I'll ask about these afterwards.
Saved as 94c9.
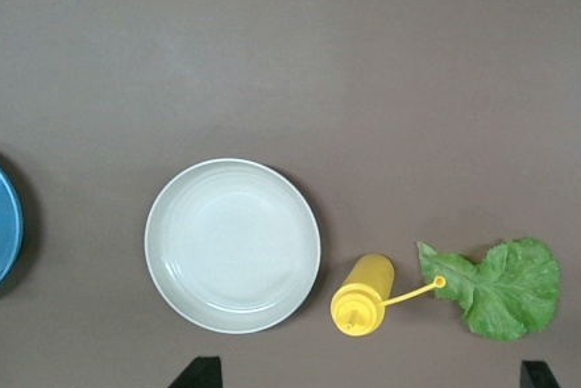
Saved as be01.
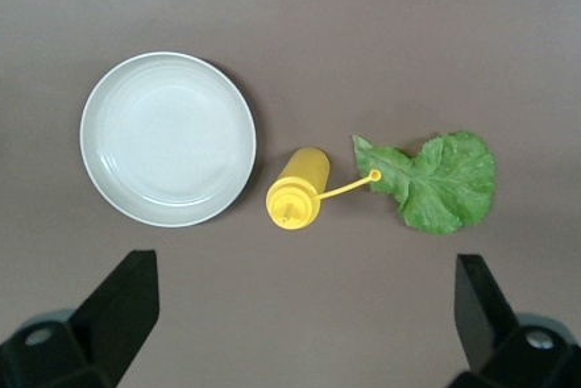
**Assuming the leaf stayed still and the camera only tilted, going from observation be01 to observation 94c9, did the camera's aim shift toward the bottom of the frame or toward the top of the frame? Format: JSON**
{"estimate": "toward the top of the frame"}

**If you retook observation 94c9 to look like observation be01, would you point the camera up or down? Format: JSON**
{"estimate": "down"}

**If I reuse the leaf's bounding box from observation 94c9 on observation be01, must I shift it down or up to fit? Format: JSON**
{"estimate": "up"}

